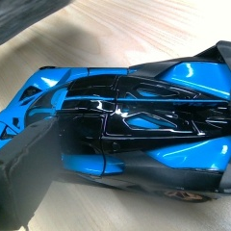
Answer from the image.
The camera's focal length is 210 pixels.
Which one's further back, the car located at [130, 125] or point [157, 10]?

Point [157, 10] is further.

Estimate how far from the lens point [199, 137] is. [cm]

Around 7.0 centimetres.

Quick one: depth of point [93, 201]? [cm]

Looks like 11.0 centimetres.

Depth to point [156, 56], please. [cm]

It's 15.1 centimetres away.

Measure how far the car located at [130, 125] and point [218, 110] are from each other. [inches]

1.3 inches

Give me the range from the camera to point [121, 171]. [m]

The camera is 0.088 metres from point [121, 171].

